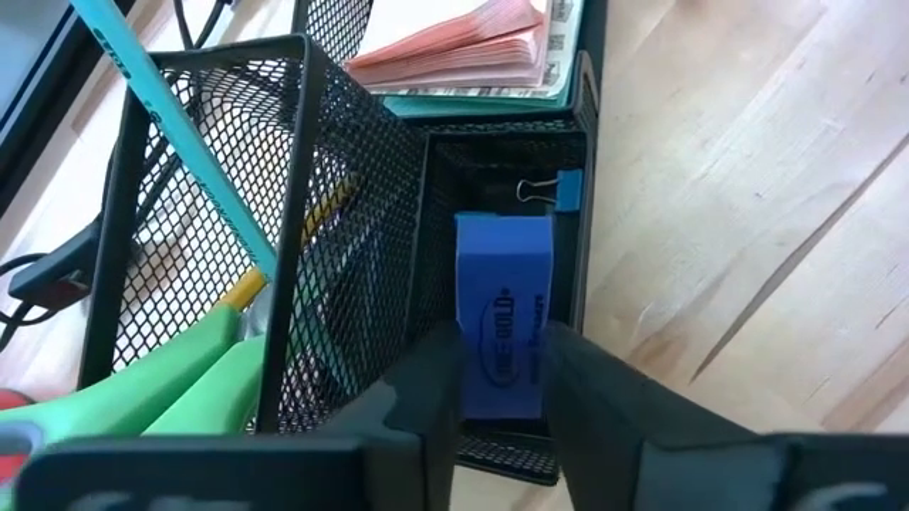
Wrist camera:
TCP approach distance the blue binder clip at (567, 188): 6.8 cm
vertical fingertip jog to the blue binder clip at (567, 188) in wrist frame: Up: 2.3 cm
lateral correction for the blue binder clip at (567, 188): Right: 2.9 cm
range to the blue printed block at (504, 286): 9.7 cm
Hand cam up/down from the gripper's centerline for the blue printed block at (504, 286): Up
